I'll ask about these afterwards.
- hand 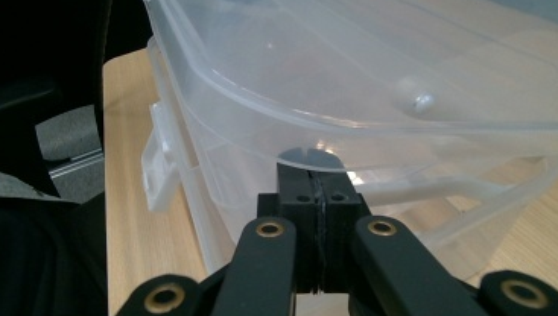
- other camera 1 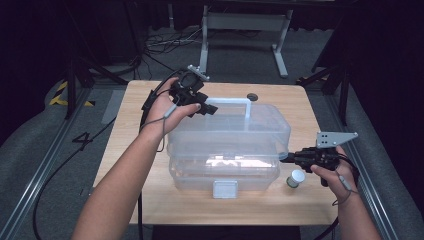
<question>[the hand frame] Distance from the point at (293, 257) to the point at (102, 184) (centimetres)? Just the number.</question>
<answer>143.3</answer>
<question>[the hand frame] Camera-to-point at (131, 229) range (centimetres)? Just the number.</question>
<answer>29.7</answer>
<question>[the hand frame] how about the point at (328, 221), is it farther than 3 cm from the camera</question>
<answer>yes</answer>
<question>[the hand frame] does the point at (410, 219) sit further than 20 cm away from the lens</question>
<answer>yes</answer>
